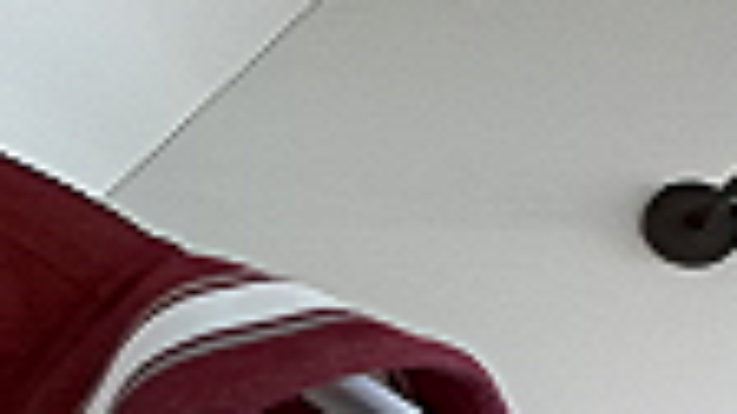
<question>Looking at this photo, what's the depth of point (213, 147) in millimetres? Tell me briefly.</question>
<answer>The z-distance from the camera to point (213, 147) is 397 millimeters.</answer>
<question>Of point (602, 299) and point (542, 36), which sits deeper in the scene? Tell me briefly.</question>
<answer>Of the pair point (602, 299) and point (542, 36), the one farther out is point (542, 36).</answer>
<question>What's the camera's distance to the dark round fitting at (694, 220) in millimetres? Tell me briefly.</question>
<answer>The camera is separated from the dark round fitting at (694, 220) by 339 millimeters.</answer>
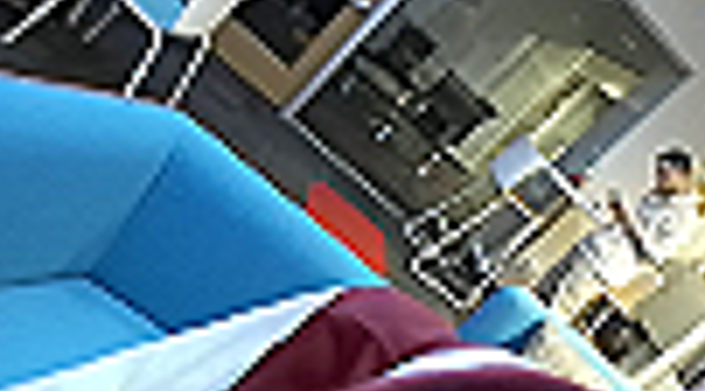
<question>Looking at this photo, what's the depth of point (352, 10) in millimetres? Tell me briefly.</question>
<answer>The z-distance from the camera to point (352, 10) is 3898 millimeters.</answer>
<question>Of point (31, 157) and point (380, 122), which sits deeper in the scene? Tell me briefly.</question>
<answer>Of the pair point (31, 157) and point (380, 122), the one farther out is point (380, 122).</answer>
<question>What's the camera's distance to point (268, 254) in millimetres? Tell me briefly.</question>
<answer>The camera is separated from point (268, 254) by 1107 millimeters.</answer>
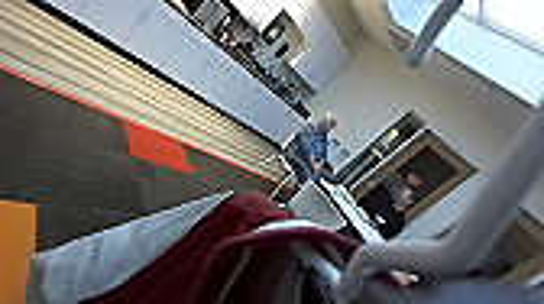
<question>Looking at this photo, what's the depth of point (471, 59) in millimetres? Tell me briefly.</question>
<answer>The z-distance from the camera to point (471, 59) is 3758 millimeters.</answer>
